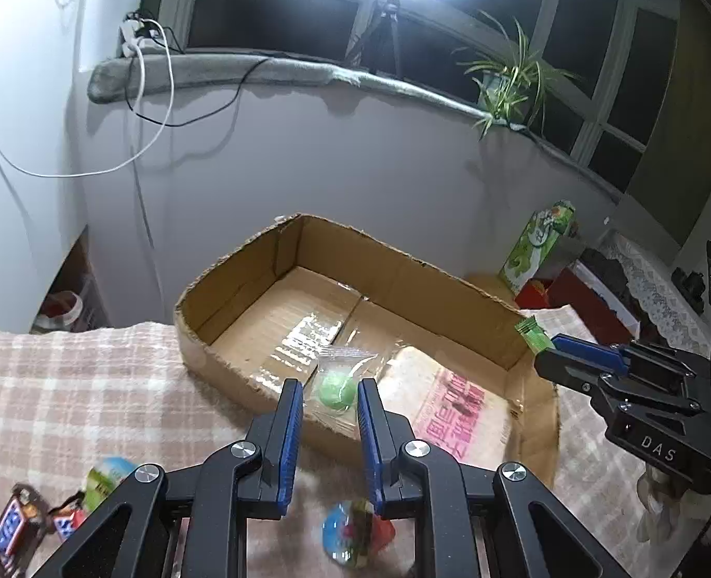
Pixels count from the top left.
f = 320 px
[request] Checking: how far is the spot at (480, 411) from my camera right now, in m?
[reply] 0.193 meters from the camera.
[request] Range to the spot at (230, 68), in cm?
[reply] Roughly 39.8 centimeters.
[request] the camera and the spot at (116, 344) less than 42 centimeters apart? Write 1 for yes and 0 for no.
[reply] 1
